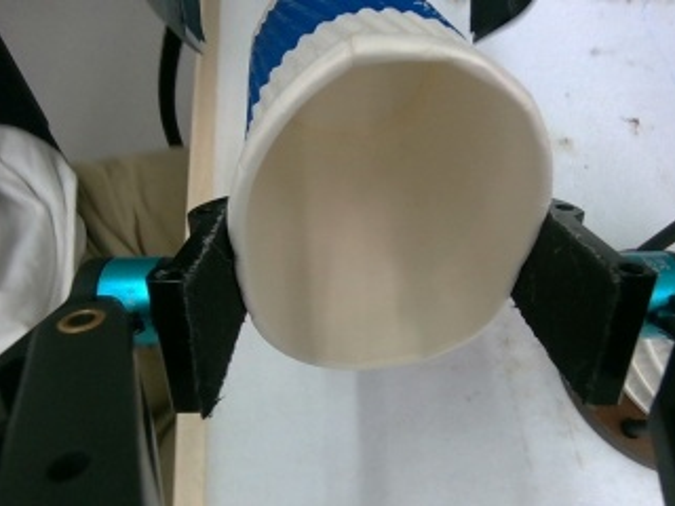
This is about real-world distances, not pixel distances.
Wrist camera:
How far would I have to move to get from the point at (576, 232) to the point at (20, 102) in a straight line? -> 52.3 cm
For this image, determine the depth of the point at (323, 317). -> 11.2 cm
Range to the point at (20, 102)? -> 44.4 cm
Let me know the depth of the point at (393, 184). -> 12.8 cm
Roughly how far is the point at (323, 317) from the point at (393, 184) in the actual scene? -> 4.2 cm
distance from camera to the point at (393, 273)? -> 12.2 cm
